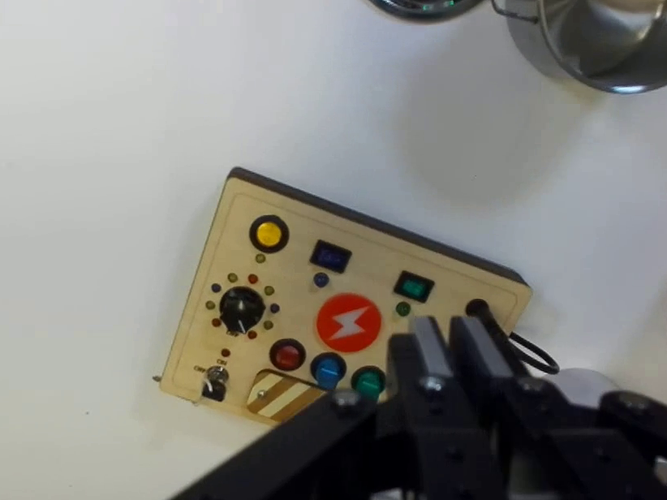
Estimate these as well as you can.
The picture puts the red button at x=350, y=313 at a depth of 36.0 cm.
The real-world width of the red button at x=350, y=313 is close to 3.9 cm.
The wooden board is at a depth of 34.6 cm.
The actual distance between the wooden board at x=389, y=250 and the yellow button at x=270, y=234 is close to 6.9 cm.
